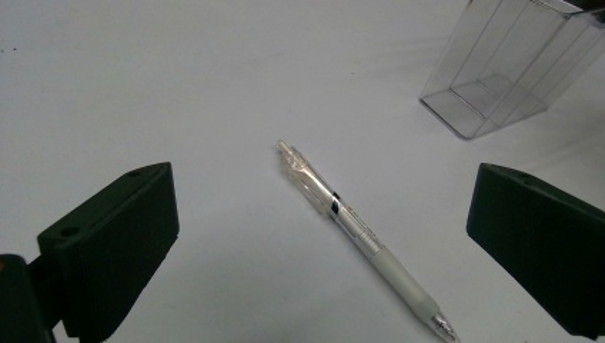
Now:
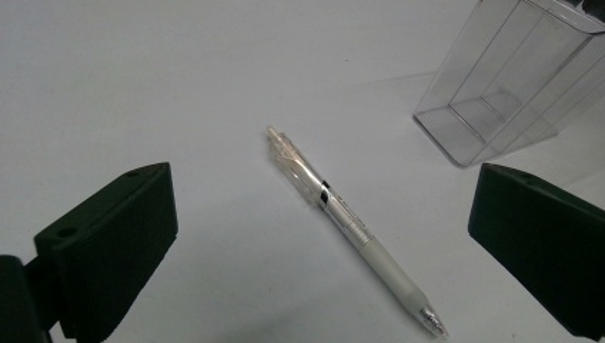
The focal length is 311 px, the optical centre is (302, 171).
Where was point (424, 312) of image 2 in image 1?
[435, 319]
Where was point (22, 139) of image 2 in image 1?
[48, 158]
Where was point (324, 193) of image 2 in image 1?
[335, 204]
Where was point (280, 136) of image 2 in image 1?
[290, 149]
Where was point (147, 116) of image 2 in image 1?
[163, 133]
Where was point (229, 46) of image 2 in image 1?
[239, 63]
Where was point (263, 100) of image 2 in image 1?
[273, 114]
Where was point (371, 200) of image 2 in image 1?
[381, 210]
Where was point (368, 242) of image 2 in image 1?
[379, 251]
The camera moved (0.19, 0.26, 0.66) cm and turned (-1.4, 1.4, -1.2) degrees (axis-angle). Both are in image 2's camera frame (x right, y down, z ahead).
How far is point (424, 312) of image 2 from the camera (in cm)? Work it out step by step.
Same point in image 1: (435, 319)
Lens distortion: small
Corrected for the turn = (435, 319) rotated by (1.4, -1.4, 1.2) degrees = (422, 311)
Parallax in x = 422 − 424 = -2 px, too small to triangulate
Estimated depth ≈ 14.6 cm
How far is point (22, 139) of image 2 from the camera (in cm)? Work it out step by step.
Same point in image 1: (48, 158)
Lens distortion: small
Corrected for the turn = (48, 158) rotated by (1.4, -1.4, 1.2) degrees = (35, 145)
Parallax in x = 35 − 22 = 13 px
Pixels from centre = 35 − 302 = -267 px
Depth = (focal length × move right − pixels from centre × move ahead) ÷ parallax = (311 × 0.19 − (-267) × 0.66) ÷ 13 = (59.09 − (-176.22)) ÷ 13 = 235.31 ÷ 13 = 18.1 cm
